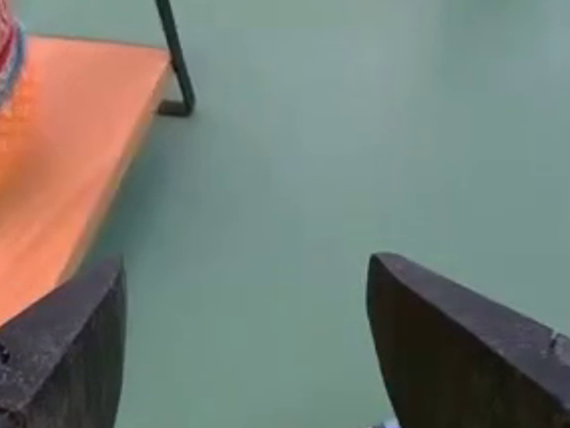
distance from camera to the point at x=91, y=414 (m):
0.081
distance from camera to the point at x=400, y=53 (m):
0.425
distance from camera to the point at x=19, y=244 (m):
0.280
